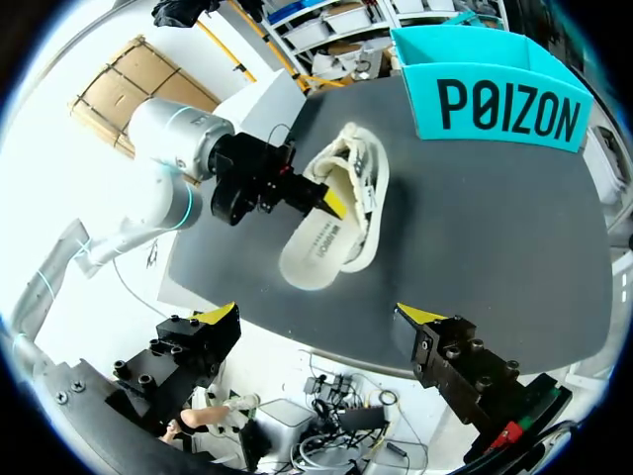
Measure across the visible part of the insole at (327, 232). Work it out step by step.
Physical span: about 6.8 cm
Edge pixels: (304, 218), (351, 247)
Span in the image = sqrt((351 - 304)^2 + (247 - 218)^2) = 55 px
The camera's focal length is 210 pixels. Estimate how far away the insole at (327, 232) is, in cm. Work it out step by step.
Depth = focal length * physical span / span in the image = 210 * 6.8 / 55 = 26.0 cm
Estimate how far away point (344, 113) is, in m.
0.467
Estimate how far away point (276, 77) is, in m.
0.471
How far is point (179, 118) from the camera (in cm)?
20.7
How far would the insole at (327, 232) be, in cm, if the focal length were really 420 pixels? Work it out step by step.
Depth = focal length * physical span / span in the image = 420 * 6.8 / 55 = 51.9 cm
